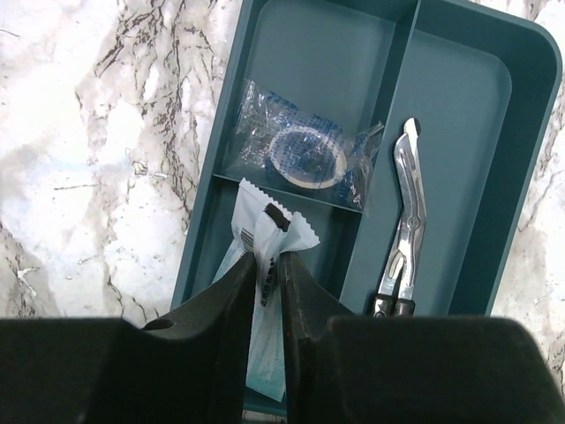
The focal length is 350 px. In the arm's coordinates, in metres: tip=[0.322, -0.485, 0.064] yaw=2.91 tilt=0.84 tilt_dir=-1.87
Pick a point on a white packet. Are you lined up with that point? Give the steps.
White packet: pixel (256, 231)
Going straight down, the gripper lands at: (268, 259)
Offset right in the image: about -0.006 m
Offset up in the image: about 0.012 m
Image right, in the arm's axes = (cos(yaw), sin(yaw)) = (cos(2.91), sin(2.91)) = (-0.973, 0.230)
Image up, in the arm's axes = (-sin(yaw), cos(yaw)) = (-0.230, -0.973)
Move = offset right * image right + offset up * image up = -0.006 * (-0.973, 0.230) + 0.012 * (-0.230, -0.973) = (0.003, -0.013) m
Target = tip + move = (0.322, -0.485) + (0.003, -0.013) = (0.325, -0.498) m
Length of the move = sqrt(0.003^2 + (-0.013)^2) = 0.013 m
Lined up (within 0.02 m)? 0.013 < 0.02, so yes
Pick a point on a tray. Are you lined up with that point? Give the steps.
Tray: pixel (463, 66)
Going straight down, the gripper lands at: (268, 259)
Offset right in the image: about 0.109 m
Offset up in the image: about 0.099 m
Image right, in the arm's axes = (cos(yaw), sin(yaw)) = (cos(2.91), sin(2.91)) = (-0.973, 0.230)
Image up, in the arm's axes = (-sin(yaw), cos(yaw)) = (-0.230, -0.973)
Move = offset right * image right + offset up * image up = 0.109 * (-0.973, 0.230) + 0.099 * (-0.230, -0.973) = (-0.129, -0.071) m
Target = tip + move = (0.322, -0.485) + (-0.129, -0.071) = (0.193, -0.556) m
Length of the move = sqrt((-0.129)^2 + (-0.071)^2) = 0.147 m
Lined up (within 0.02 m)? 0.147 >= 0.02, so no
